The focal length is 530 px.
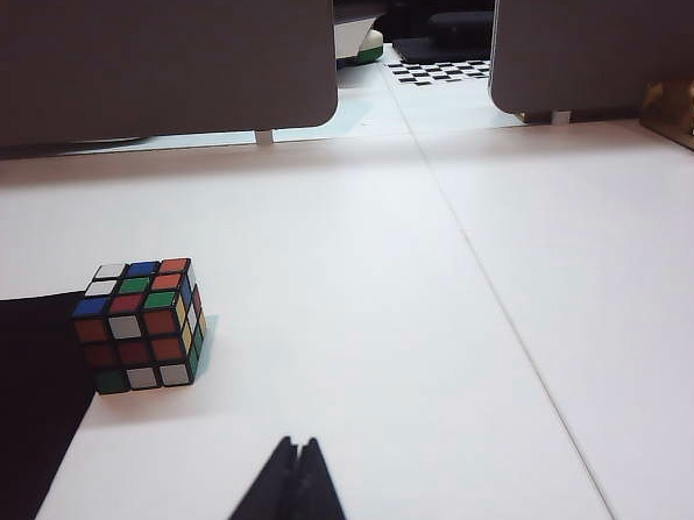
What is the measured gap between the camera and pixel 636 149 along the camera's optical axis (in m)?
0.65

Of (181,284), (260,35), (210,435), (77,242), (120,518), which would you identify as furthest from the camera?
(260,35)

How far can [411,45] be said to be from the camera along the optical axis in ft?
4.11

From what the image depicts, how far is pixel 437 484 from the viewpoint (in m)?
0.26

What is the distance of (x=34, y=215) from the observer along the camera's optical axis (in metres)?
0.55

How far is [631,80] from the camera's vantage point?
0.71 meters

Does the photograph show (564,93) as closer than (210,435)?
No

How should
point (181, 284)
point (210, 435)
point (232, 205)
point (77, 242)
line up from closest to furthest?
point (210, 435) → point (181, 284) → point (77, 242) → point (232, 205)

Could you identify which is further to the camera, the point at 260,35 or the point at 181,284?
the point at 260,35

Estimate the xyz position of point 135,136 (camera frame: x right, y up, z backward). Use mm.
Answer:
(-277, 162, -697)

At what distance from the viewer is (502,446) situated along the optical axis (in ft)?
0.91

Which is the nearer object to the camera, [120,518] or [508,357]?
[120,518]

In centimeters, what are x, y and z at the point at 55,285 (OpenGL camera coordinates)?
(-23.6, -2.1, -43.2)

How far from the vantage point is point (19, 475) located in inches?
10.66

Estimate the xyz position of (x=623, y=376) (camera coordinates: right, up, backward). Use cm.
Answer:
(16.4, -6.9, -31.6)

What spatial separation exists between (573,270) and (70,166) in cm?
60.1

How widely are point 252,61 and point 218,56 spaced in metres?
0.04

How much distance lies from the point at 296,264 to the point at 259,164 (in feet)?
0.83

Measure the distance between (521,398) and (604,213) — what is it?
273 mm

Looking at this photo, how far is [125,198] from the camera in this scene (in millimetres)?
582

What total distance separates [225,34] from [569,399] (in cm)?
55.0

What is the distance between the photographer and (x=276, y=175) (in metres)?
0.62

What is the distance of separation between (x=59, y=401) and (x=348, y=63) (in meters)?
0.99
